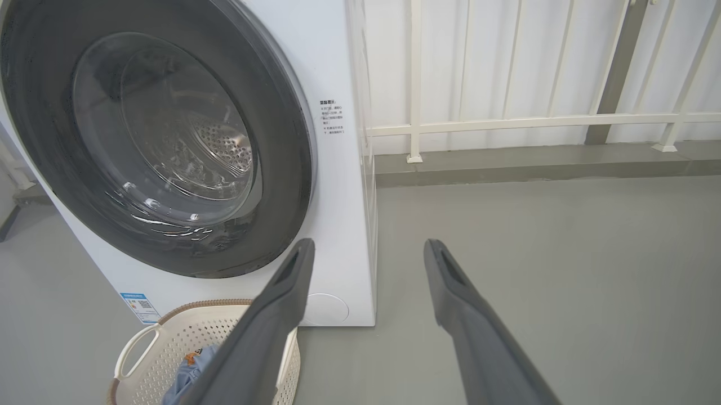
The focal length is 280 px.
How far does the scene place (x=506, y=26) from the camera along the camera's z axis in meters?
1.04

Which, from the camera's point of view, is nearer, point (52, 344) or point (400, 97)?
point (52, 344)

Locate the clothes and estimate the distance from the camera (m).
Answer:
(188, 368), 0.523 m

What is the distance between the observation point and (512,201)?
3.379ft

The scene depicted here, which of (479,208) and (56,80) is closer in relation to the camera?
(56,80)

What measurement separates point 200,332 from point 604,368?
2.596 ft

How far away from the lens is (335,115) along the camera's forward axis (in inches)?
15.01

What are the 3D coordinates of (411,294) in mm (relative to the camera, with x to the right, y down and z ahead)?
(132, 236, 701)

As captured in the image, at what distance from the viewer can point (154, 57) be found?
38.5 centimetres

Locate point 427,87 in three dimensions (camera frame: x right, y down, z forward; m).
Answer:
(0.290, -0.480, 1.175)

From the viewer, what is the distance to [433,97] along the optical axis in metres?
1.19

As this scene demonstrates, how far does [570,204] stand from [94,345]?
58.08 inches

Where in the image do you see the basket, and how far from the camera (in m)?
(169, 342), 0.530 m

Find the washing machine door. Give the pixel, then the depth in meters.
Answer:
(281, 186), 0.397 meters

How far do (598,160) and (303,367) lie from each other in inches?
52.32

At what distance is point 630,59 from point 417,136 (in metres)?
0.88

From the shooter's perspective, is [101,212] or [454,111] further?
[454,111]

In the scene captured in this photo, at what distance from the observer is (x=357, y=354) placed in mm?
575

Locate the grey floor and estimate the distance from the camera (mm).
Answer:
(563, 253), 770 mm

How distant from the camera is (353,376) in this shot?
537mm

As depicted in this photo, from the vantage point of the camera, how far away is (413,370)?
53.5 centimetres
